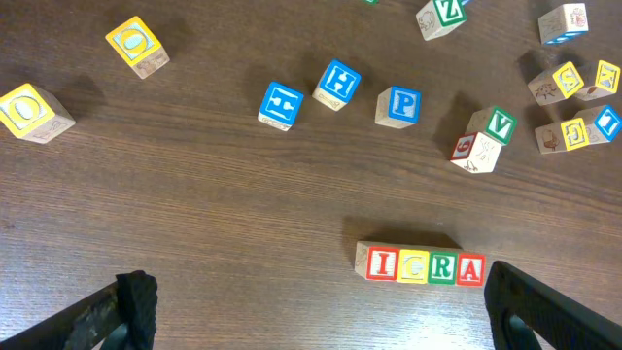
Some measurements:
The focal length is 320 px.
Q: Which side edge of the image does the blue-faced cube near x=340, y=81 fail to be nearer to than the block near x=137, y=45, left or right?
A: left
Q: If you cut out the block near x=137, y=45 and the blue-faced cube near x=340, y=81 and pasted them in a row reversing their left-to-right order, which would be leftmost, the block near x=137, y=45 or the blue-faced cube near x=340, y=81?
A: the blue-faced cube
